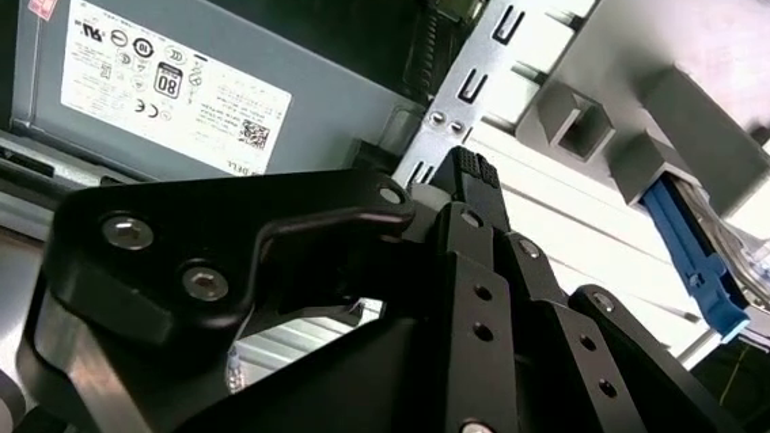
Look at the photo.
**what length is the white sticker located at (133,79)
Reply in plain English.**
Along its longest axis, the white sticker located at (133,79) measures 7.7 cm.

